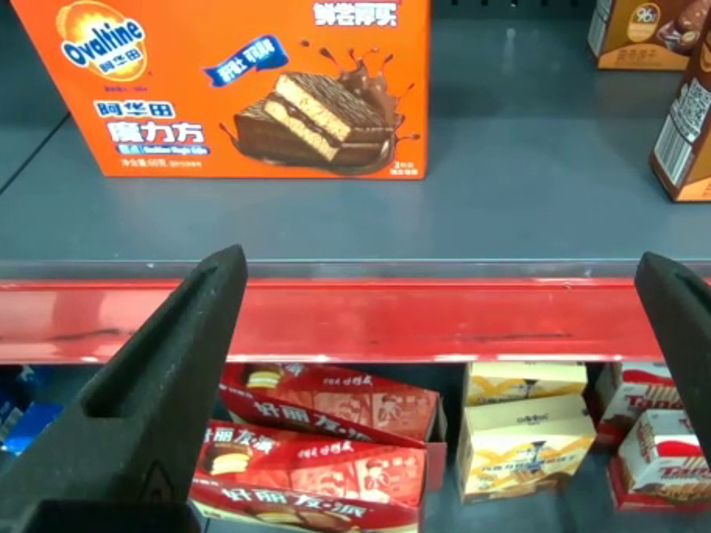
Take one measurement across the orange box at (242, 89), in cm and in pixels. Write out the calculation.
Actual size ≈ 19.3 cm
Edges: (60, 89), (428, 89)
Size in the image = 428 − 60 = 368 px
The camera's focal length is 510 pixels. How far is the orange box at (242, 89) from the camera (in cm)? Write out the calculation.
Depth = focal length × actual size ÷ size in the image = 510 × 19.3 ÷ 368 = 26.7 cm
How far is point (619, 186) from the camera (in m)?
0.29
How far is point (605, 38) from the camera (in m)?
0.38
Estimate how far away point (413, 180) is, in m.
0.29
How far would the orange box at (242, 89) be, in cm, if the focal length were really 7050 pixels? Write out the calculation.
Depth = focal length × actual size ÷ size in the image = 7050 × 19.3 ÷ 368 = 369.7 cm
